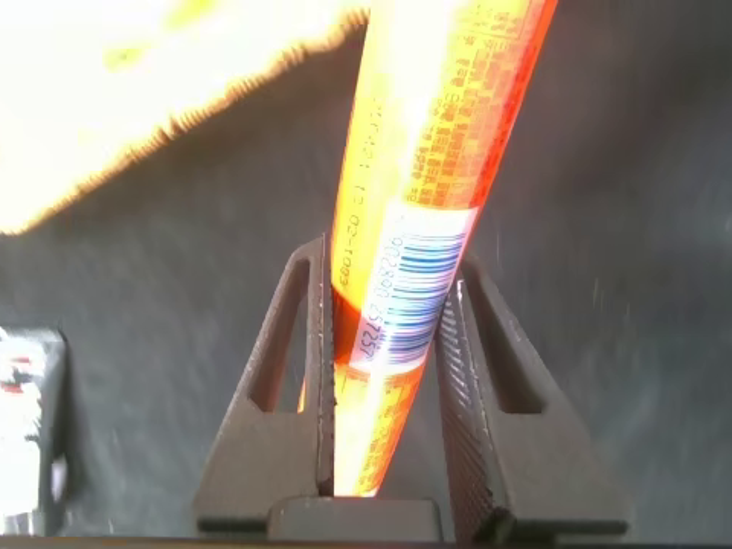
[INFO] the sausage at <430, 199> camera distance: 92 millimetres.
[INFO] distance from camera to pixel <510, 250>: 218 millimetres.
[INFO] pixel <200, 86> z distance from camera: 188 millimetres.
[INFO] far object pixel <86, 525> vs pixel <322, 179>: Pixel <86, 525>.
[INFO] pixel <298, 99> vs pixel <392, 203> depth delta: 119 millimetres.
